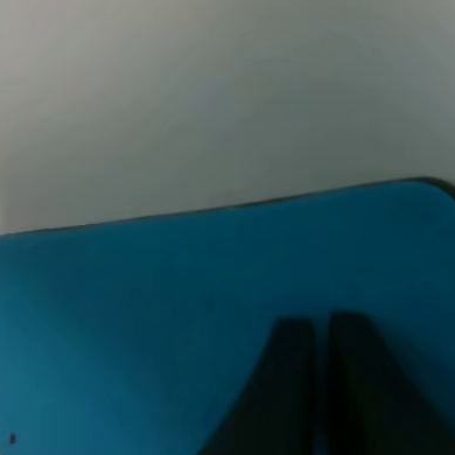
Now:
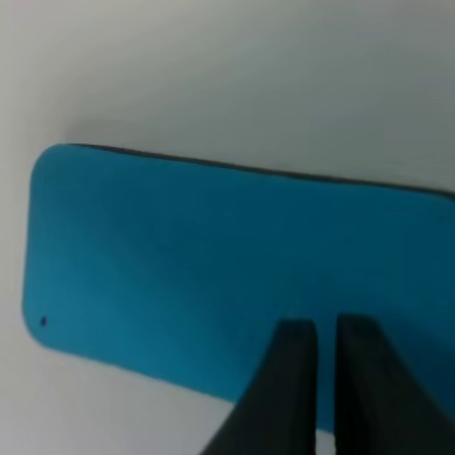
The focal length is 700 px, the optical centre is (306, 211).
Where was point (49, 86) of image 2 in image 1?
out of view
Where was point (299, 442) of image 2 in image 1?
on the gripper
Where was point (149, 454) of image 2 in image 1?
out of view
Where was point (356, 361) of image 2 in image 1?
on the gripper
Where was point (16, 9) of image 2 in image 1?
out of view
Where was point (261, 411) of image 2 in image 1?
on the gripper
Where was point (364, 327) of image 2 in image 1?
on the gripper
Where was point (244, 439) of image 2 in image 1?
on the gripper
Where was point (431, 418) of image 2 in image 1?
on the gripper
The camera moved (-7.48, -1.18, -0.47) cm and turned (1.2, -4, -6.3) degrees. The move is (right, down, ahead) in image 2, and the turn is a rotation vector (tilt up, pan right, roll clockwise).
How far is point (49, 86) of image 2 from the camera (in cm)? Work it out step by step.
Same point in image 1: out of view, so can't triangulate
Depth ≈ 16.8 cm
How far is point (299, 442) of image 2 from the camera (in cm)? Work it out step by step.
Same point in image 1: it moves with the camera, so can't triangulate
Depth ≈ 8.4 cm
